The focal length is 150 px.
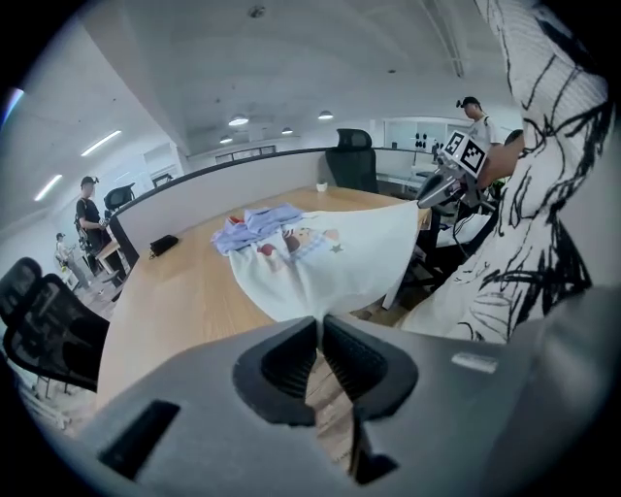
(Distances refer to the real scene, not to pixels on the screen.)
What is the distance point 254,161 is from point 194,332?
0.86 metres

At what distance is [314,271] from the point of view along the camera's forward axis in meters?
0.30

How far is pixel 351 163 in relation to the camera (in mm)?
1043

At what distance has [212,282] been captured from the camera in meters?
0.31

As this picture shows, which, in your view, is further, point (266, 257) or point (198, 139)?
point (198, 139)

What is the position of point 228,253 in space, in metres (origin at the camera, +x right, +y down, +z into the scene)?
(-0.251, 0.025, 0.385)

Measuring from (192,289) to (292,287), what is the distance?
25.8cm

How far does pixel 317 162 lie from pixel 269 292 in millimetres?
1039

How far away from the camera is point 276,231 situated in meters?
0.45

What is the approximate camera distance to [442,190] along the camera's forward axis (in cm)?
24.5

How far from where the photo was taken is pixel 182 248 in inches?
18.48

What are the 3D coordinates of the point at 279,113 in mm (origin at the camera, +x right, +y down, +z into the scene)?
(-1409, -5206, 4518)

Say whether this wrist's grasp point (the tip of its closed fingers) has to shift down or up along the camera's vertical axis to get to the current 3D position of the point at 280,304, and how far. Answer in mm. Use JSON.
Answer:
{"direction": "down", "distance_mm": 53}

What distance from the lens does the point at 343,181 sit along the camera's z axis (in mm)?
1044

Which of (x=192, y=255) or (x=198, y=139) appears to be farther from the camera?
(x=198, y=139)

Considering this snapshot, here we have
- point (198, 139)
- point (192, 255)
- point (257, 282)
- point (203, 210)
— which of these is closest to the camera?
point (257, 282)

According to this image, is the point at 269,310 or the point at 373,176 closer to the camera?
the point at 269,310

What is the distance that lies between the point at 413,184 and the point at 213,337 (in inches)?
62.42

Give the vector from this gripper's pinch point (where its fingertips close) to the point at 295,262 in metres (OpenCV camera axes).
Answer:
(-0.054, -0.014, 0.221)

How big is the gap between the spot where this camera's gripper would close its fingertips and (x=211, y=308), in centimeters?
26.9

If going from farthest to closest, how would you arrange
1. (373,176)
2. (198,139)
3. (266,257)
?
1. (198,139)
2. (373,176)
3. (266,257)

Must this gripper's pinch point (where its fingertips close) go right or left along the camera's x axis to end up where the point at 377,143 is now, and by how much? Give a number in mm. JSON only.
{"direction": "right", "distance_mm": 2319}

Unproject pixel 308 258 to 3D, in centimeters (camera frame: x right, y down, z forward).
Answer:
(-1.8, 3.1, 33.6)

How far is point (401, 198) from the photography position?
110.3cm

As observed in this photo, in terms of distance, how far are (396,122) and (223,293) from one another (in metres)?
6.75

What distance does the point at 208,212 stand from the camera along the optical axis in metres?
0.69

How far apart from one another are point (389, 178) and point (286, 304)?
4.931 feet
